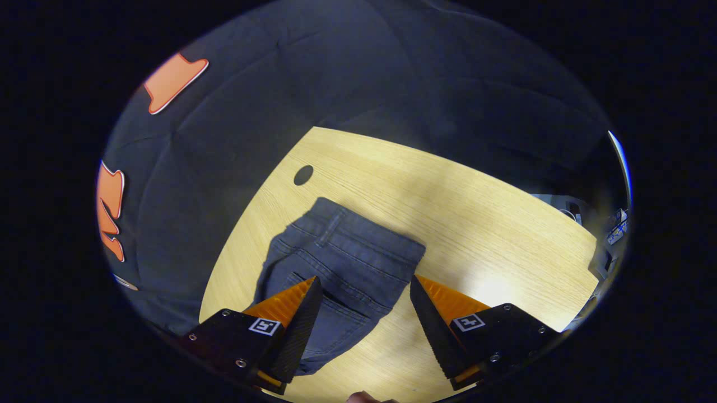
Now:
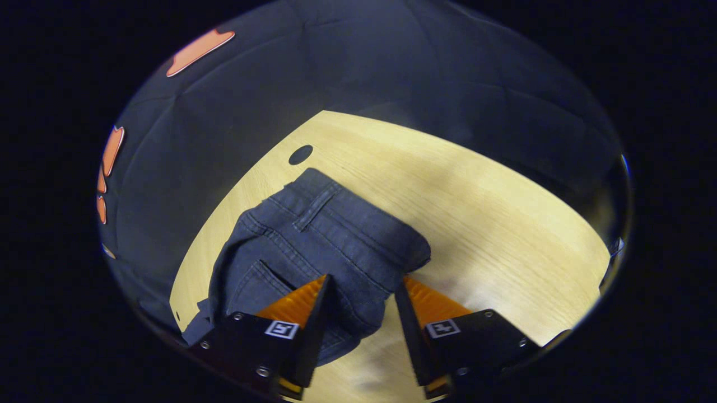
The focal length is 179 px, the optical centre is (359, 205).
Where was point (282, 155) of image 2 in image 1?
[286, 176]
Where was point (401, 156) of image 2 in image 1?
[392, 172]
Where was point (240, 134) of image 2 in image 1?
[242, 161]
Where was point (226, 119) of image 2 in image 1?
[226, 150]
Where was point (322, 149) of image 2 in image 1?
[321, 168]
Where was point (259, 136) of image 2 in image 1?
[260, 160]
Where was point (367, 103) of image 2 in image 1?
[353, 114]
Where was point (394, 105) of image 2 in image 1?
[379, 111]
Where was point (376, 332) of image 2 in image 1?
[391, 314]
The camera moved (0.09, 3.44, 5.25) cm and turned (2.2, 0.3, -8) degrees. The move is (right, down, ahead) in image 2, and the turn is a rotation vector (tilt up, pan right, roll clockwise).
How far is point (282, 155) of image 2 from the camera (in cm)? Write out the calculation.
Same point in image 1: (286, 176)
Lens distortion: too large to triangulate
Estimated depth ≈ 34.6 cm
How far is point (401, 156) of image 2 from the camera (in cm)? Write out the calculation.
Same point in image 1: (392, 172)
Lens distortion: too large to triangulate
Estimated depth ≈ 23.6 cm
